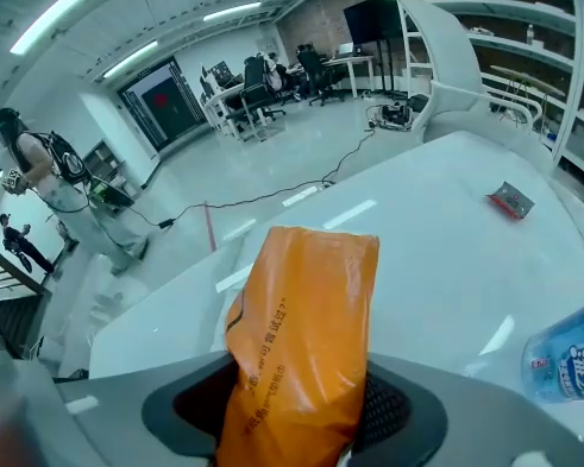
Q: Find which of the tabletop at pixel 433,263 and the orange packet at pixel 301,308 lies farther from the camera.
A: the tabletop
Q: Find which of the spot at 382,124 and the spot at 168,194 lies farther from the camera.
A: the spot at 168,194
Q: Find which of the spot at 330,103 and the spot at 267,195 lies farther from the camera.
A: the spot at 330,103
